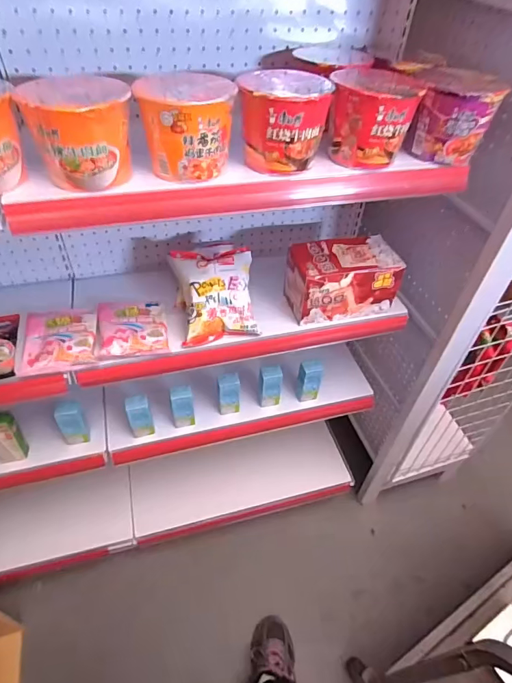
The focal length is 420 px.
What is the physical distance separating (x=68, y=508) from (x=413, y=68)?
4.812 ft

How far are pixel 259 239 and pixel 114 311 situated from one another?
387 millimetres

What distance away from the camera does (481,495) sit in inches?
55.85

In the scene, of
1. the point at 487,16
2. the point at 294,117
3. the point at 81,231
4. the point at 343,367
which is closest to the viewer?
the point at 294,117

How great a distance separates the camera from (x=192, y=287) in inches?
30.60

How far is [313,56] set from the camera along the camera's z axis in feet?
2.461

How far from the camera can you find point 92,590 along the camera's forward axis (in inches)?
52.89

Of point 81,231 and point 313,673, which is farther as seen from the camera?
point 313,673

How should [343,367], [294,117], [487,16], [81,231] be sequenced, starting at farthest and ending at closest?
[343,367], [81,231], [487,16], [294,117]

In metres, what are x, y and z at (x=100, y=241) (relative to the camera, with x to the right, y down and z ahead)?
(-0.335, -0.217, 0.905)

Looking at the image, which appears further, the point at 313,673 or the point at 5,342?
the point at 313,673

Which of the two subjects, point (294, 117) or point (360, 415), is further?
point (360, 415)

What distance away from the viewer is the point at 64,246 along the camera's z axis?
2.916 ft

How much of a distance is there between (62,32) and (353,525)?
148.2 cm

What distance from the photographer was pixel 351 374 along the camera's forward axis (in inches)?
45.87

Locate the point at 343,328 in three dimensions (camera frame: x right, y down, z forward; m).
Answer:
(0.190, -0.029, 0.911)

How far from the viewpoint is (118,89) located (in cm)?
52.1

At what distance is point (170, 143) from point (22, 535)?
1.314 meters

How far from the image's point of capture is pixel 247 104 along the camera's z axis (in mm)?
566

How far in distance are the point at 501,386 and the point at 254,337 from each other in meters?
0.713

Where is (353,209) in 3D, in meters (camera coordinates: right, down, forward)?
(0.240, -0.324, 1.031)

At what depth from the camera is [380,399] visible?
1.272 meters

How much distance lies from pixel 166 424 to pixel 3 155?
70.9 centimetres
